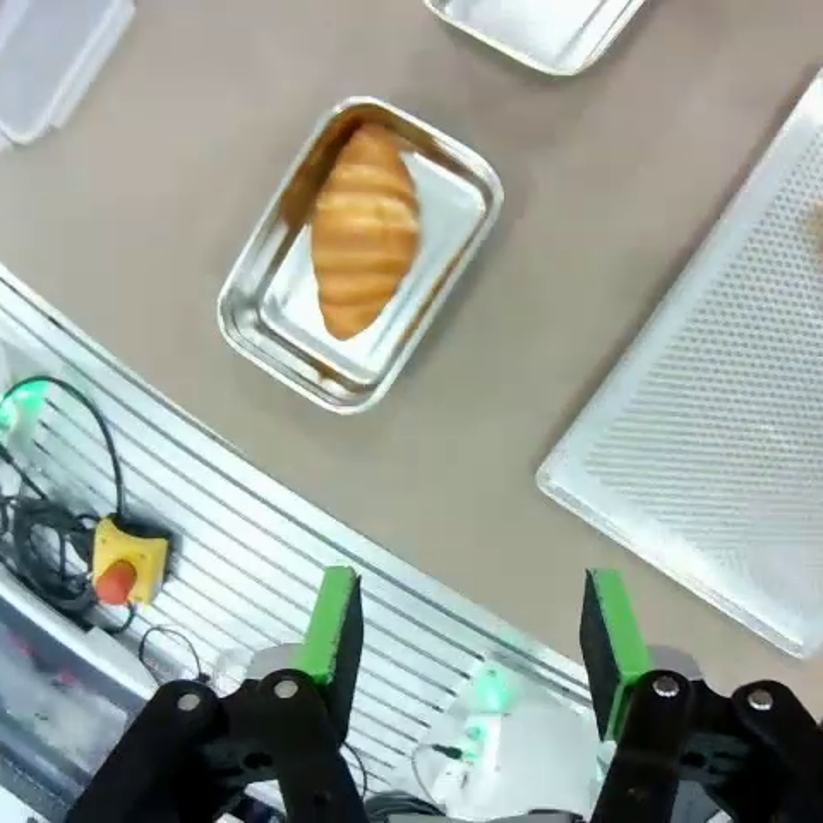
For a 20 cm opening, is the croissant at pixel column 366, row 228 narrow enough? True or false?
true
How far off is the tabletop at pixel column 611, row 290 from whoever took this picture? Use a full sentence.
The tabletop at pixel column 611, row 290 is at a depth of 42.4 cm.
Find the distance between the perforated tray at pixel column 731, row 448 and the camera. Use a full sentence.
The perforated tray at pixel column 731, row 448 sits 44.5 cm from the camera.
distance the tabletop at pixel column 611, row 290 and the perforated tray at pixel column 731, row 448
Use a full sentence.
The Euclidean distance from the tabletop at pixel column 611, row 290 to the perforated tray at pixel column 731, row 448 measures 15.1 cm.
